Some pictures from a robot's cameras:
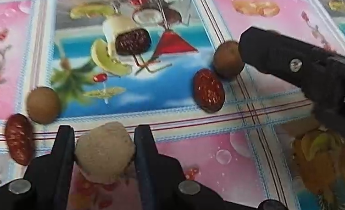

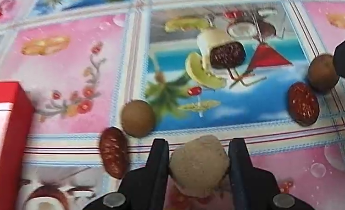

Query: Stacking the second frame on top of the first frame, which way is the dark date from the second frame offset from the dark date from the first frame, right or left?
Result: right
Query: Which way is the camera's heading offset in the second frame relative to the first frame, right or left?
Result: left
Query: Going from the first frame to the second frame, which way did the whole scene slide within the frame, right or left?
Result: right
